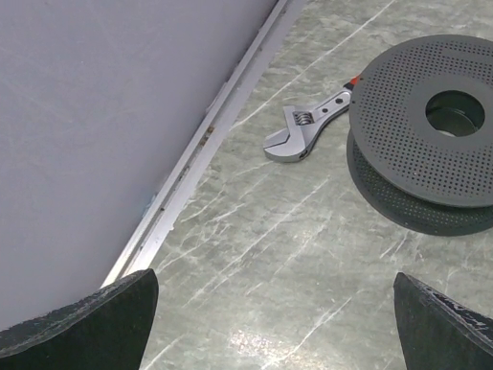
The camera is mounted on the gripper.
Compared with the fingertips, the grey spool located at (451, 83) sits off to the side by 6.3 inches to the right.
From the fingertips, the distance to the wrench comes to 12.7 inches.
The range from the camera to the grey spool located at (451, 83) is 15.8 inches.
